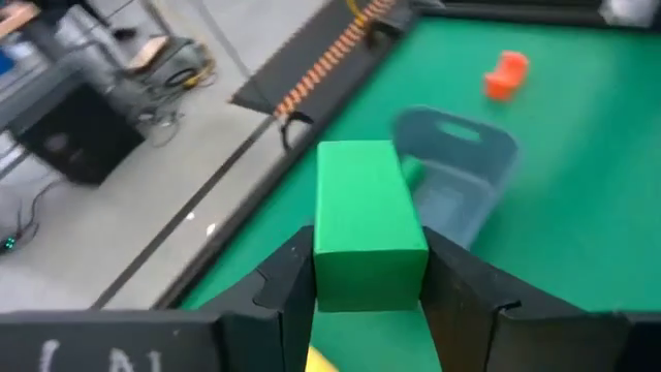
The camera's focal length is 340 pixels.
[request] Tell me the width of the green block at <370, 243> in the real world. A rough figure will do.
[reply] About 29 millimeters
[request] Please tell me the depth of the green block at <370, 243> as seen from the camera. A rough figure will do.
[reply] About 88 millimeters
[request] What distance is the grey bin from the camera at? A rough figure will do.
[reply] About 383 millimeters
